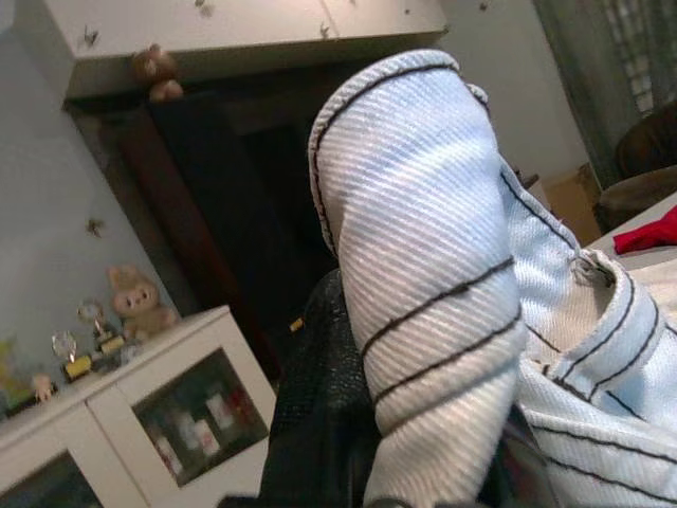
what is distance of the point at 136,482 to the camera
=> Approximately 0.897 metres
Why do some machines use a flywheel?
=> A flywheel stores rotational energy and helps keep the machine's speed steady.
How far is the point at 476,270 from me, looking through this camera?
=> Approximately 0.055 metres
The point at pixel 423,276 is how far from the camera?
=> Approximately 0.056 metres
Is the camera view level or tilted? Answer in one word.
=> Tilted
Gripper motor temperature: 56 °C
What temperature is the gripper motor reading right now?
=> 56 °C
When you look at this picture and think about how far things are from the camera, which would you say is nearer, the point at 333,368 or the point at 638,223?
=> The point at 333,368
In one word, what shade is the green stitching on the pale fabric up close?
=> Dark
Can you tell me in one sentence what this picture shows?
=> A piece of pale denim-like fabric with dark stitching is bunched up close to the camera in a tilted view of a room with a white cabinet, trophies and a plush toy.
